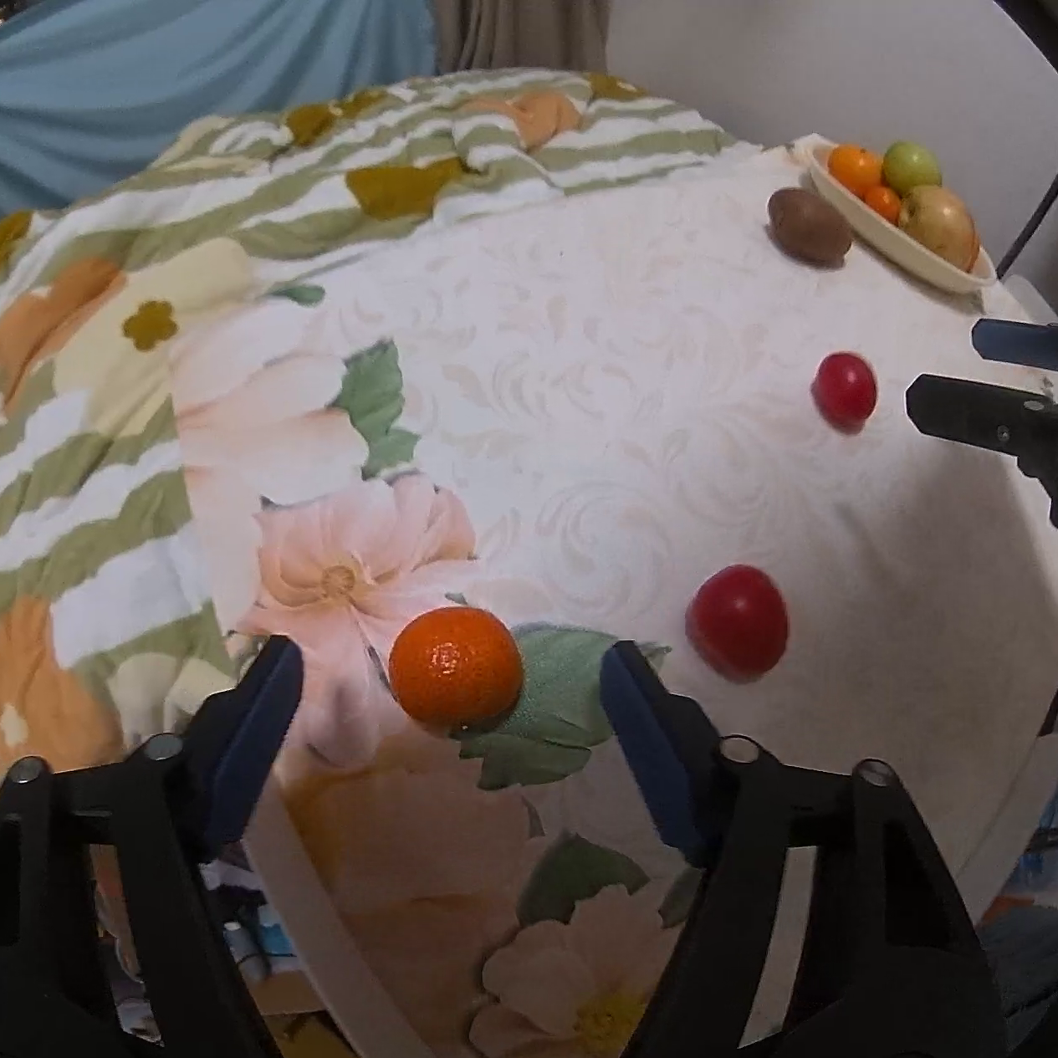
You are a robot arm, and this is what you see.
Is the width of the mandarin above 6.1cm? Write 1 for yes and 0 for no.
=> 0
Tell me the distance between the camera and the mandarin. Reply in plain English.
=> The depth is 12.5cm.
